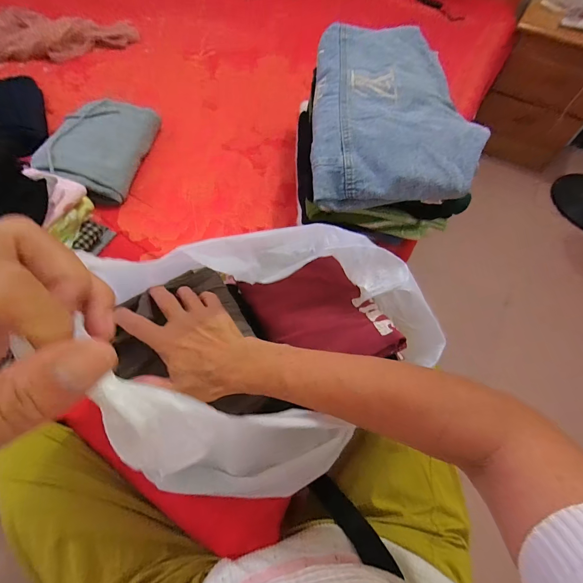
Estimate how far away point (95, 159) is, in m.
0.644
